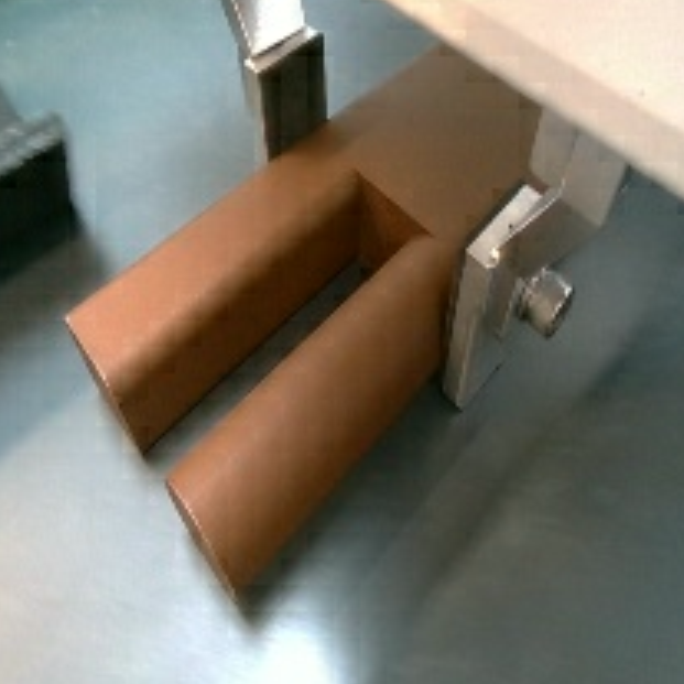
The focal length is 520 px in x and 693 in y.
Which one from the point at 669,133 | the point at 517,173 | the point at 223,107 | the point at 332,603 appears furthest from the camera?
the point at 223,107

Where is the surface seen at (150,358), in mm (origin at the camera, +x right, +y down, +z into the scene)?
(-44, 3, 119)

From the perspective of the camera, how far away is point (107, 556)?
11.4 cm

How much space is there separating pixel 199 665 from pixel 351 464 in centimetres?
4.5

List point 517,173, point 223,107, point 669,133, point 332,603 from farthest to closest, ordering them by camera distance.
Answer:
point 223,107, point 517,173, point 332,603, point 669,133

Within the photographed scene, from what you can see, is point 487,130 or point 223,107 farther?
point 223,107

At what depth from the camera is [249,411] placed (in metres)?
0.111

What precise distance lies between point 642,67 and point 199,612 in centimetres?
10.6

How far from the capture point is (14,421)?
13.2 cm

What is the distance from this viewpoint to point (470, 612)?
9.1 centimetres

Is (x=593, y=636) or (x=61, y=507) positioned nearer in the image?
(x=593, y=636)

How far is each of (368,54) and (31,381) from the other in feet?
0.509

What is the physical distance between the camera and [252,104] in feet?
0.486

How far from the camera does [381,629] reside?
0.106 m

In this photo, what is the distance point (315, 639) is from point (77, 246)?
0.118 meters

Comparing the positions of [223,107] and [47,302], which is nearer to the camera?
[47,302]

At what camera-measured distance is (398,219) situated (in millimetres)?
141

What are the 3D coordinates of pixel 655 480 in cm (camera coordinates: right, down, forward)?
(5.6, 1.9, 9.0)

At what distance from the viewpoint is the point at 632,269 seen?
0.156 m

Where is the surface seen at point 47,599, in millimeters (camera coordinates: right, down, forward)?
(-64, 42, 110)

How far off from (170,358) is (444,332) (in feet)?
0.219

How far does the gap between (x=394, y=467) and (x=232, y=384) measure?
4.6 centimetres

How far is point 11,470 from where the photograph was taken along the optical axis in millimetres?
125
